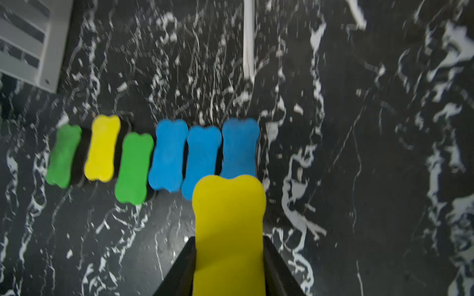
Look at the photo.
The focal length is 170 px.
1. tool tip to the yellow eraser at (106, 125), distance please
about 20 cm
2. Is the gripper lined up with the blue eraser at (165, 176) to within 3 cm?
no
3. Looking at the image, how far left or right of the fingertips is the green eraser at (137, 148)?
left 11 cm
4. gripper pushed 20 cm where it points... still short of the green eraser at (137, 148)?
no
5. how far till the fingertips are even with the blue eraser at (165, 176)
about 8 cm
